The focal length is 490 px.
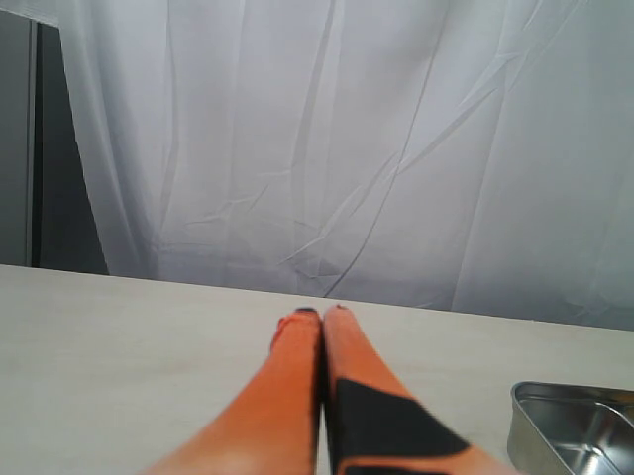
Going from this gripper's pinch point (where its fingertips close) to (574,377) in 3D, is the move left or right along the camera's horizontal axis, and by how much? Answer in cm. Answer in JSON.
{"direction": "right", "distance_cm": 32.8}

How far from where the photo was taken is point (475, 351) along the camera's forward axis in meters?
0.65

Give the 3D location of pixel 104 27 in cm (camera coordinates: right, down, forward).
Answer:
(-29.0, -25.8, 67.7)

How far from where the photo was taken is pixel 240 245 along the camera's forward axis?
782 millimetres

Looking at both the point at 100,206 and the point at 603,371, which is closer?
the point at 603,371

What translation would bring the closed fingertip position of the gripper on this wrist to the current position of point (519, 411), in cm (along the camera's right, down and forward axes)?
(18.0, 14.3, 32.0)

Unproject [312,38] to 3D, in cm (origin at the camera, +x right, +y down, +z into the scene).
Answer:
(-0.5, -25.4, 70.3)

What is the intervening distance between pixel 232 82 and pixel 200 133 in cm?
8.8

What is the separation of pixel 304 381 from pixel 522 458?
0.44 metres

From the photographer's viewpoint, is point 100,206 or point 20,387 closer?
point 20,387

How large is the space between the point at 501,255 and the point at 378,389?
0.81m

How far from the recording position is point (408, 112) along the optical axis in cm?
75.0

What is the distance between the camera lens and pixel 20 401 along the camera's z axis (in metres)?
0.43

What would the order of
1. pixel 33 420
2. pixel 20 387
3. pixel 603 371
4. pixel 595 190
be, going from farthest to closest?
1. pixel 595 190
2. pixel 603 371
3. pixel 20 387
4. pixel 33 420

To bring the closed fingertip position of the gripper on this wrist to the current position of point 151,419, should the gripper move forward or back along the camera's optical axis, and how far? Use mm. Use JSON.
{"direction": "forward", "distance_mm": 313}

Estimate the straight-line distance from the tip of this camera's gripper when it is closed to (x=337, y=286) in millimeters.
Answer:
703

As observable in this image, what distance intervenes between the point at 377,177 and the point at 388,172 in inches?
0.74

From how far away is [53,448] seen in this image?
38.3 cm

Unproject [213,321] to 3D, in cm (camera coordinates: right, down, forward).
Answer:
(-12.8, 13.3, 61.3)

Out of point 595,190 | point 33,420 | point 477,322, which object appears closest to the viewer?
point 33,420

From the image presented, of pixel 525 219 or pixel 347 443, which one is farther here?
pixel 525 219

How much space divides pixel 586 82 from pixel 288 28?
459 millimetres

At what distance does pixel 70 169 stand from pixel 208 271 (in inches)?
12.31

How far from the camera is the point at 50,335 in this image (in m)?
0.53

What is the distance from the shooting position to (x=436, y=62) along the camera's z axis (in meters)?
0.73

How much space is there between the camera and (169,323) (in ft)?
1.94

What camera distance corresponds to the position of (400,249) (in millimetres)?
808
